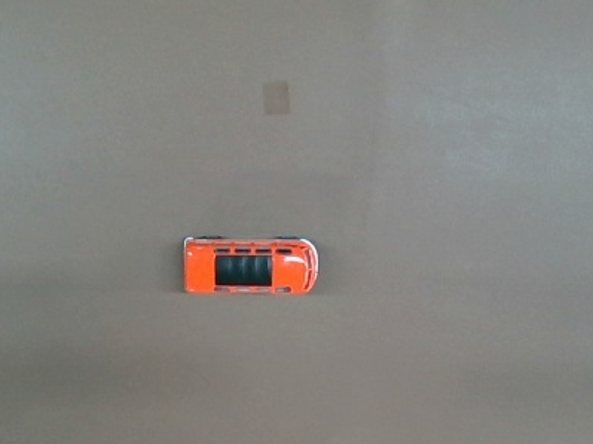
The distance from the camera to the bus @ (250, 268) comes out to 50.5 centimeters.
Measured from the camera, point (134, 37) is 54.2 centimeters away.
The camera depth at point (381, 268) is 57.1 centimeters.
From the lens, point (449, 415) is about 58.4 centimeters away.
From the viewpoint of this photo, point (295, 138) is 55.8 centimeters away.
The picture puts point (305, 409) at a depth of 57.4 centimeters.
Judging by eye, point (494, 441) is 58.9 centimeters from the camera.
